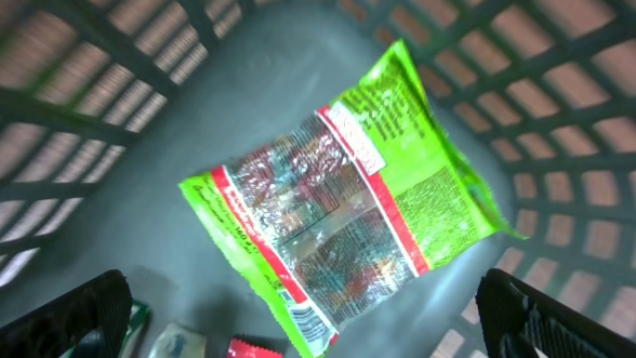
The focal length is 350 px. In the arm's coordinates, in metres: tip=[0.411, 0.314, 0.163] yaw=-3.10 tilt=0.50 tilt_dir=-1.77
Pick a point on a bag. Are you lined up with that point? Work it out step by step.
Bag: pixel (349, 208)
Where the gripper would land: (278, 223)
Offset right in the picture ≈ 0.045 m
Offset up in the picture ≈ 0.009 m
Picture right, in the arm's axes = (cos(yaw), sin(yaw)) = (cos(-3.10), sin(-3.10)) = (-0.999, -0.042)
Picture up, in the arm's axes = (-sin(yaw), cos(yaw)) = (0.042, -0.999)
Move = offset right · picture right + offset up · picture up = 0.045 · (-0.999, -0.042) + 0.009 · (0.042, -0.999) = (-0.045, -0.011) m
Goal = tip + move = (0.411, 0.314) + (-0.045, -0.011) = (0.366, 0.303) m
Length of the move = √((-0.045)² + (-0.011)²) = 0.046 m
Lined up (within 0.02 m)? 0.046 ≥ 0.02, so no
